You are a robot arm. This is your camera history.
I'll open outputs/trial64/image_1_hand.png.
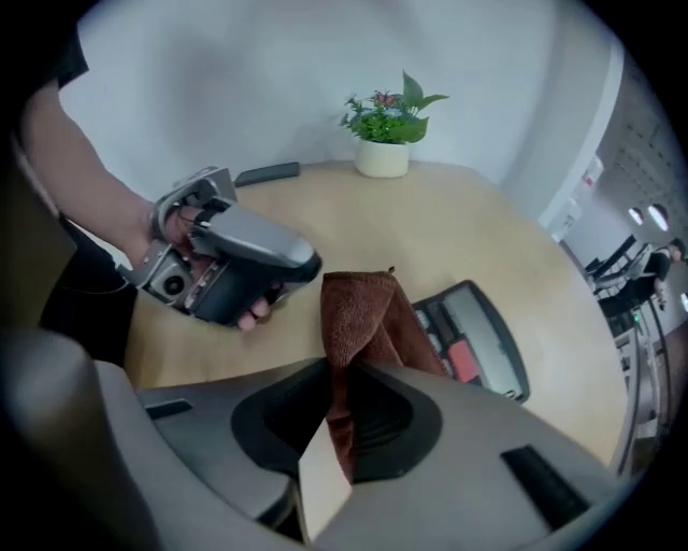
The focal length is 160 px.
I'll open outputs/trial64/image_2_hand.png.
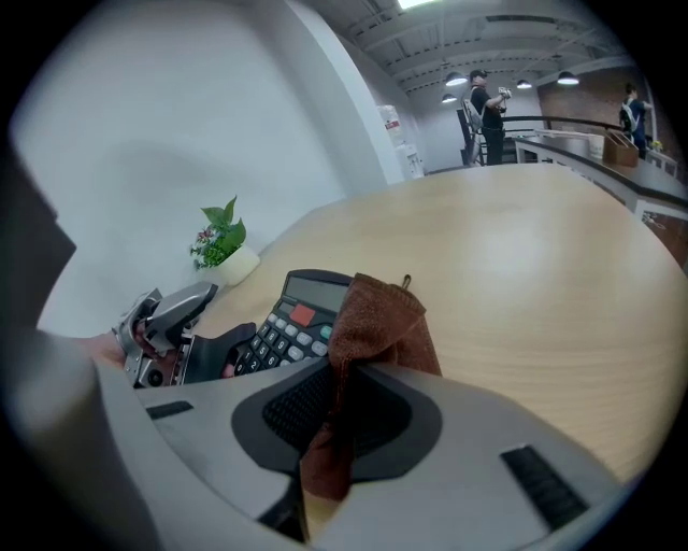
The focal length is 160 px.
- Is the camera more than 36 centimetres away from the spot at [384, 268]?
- no
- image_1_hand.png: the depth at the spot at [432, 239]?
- 22.0 centimetres
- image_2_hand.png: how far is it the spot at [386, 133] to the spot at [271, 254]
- 137.2 centimetres
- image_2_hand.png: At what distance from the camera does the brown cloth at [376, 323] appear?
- 9.2 centimetres
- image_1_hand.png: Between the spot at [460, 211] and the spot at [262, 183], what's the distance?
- 43.3 centimetres
